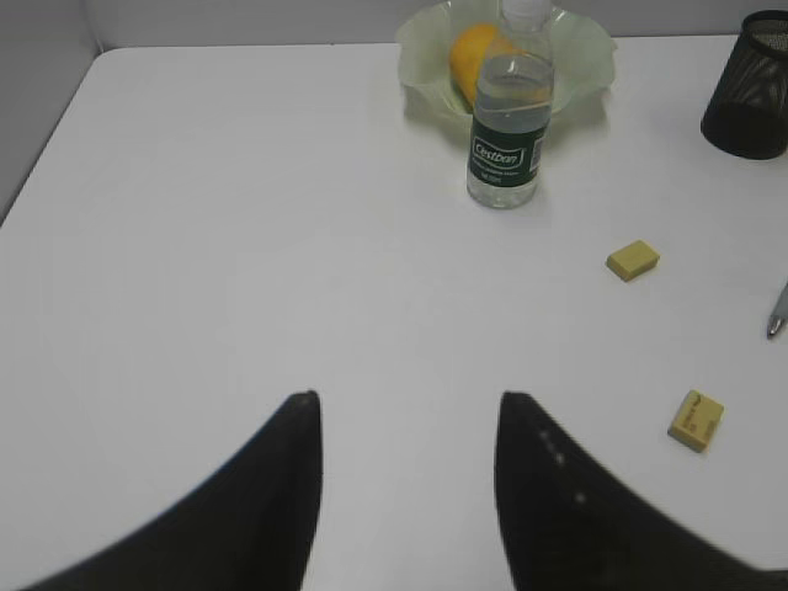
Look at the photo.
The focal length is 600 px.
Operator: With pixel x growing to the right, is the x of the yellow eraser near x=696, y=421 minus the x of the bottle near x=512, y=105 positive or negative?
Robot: positive
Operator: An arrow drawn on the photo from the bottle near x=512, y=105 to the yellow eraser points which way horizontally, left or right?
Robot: right
